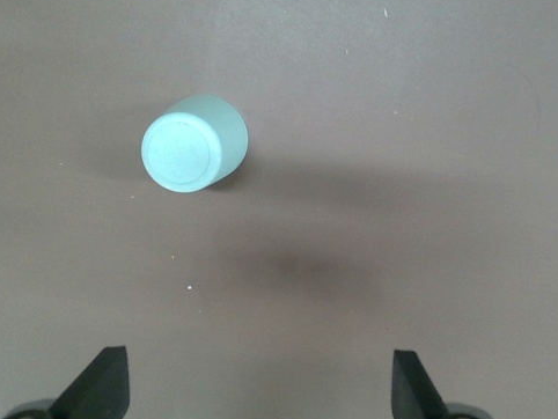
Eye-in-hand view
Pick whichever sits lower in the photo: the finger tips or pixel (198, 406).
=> pixel (198, 406)
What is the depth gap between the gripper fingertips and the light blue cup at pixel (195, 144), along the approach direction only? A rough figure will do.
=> about 15 centimetres
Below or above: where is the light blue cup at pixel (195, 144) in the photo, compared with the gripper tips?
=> above
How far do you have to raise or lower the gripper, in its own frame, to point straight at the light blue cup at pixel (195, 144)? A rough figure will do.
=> up by 8 centimetres
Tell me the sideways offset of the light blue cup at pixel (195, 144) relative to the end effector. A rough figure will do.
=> left by 6 centimetres
